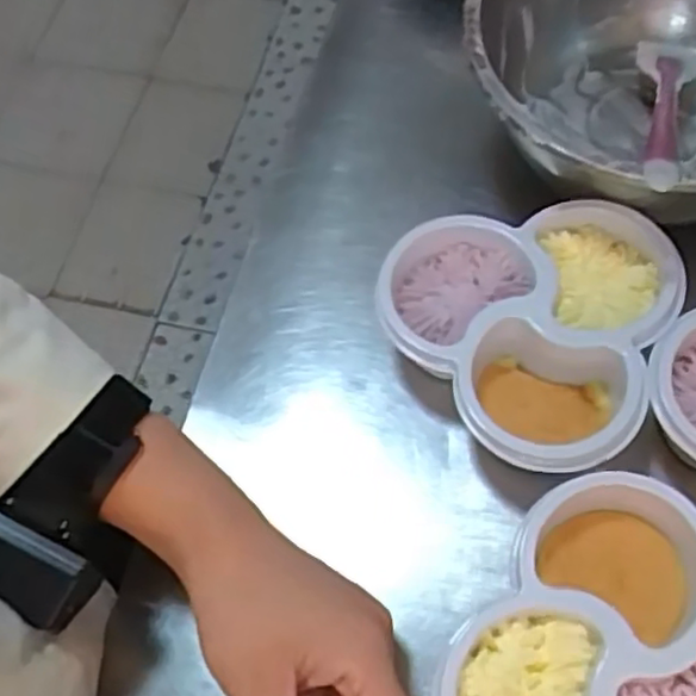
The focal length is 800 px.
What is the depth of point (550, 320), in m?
0.367
